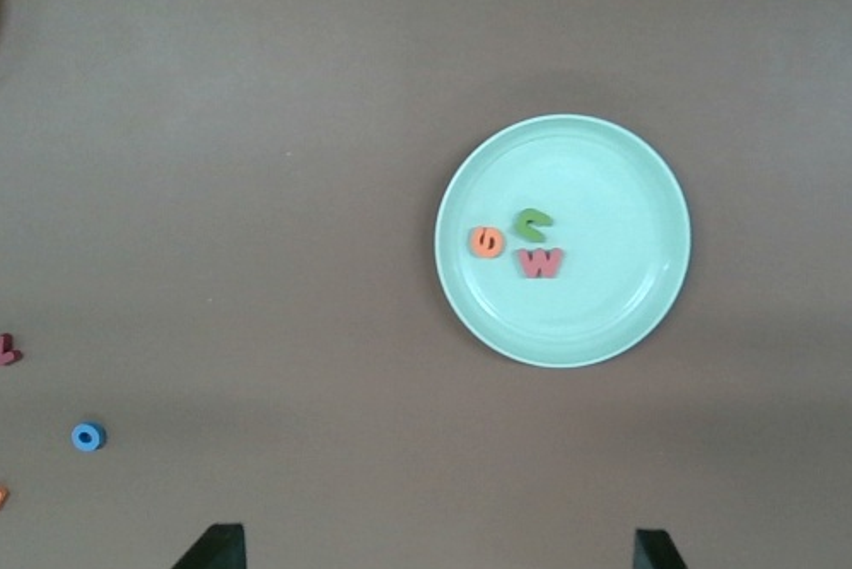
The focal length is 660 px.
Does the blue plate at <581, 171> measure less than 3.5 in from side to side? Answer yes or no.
no

